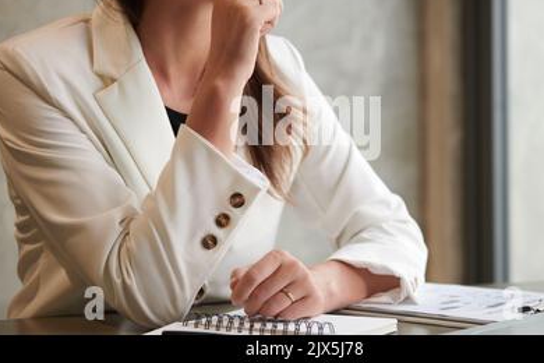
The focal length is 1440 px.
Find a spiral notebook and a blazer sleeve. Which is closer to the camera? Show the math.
Spiral notebook: at (278, 326), depth ≈ 136.3 cm
Blazer sleeve: at (354, 201), depth ≈ 175.9 cm
Depths: 136.3 < 175.9
Closer to the camera: spiral notebook
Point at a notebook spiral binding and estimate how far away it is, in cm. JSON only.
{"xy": [257, 324], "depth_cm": 136.6}
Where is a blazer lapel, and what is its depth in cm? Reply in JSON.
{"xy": [130, 92], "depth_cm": 160.3}
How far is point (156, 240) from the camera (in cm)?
144.8
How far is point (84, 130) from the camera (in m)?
1.56
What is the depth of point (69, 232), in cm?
149.4
